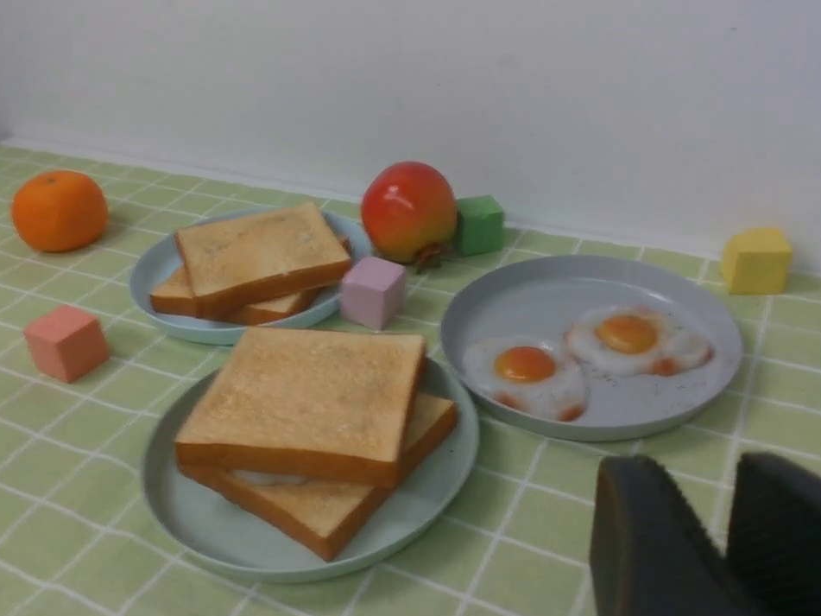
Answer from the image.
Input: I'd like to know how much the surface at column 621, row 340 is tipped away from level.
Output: 8 deg
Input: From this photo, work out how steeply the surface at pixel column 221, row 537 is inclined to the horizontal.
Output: 5 deg
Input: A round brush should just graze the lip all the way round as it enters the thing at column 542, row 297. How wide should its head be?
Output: 18.0 cm
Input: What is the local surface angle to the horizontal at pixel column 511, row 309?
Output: 4 deg
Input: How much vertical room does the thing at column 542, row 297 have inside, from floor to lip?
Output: 1.5 cm
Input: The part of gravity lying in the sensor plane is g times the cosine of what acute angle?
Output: 33 deg
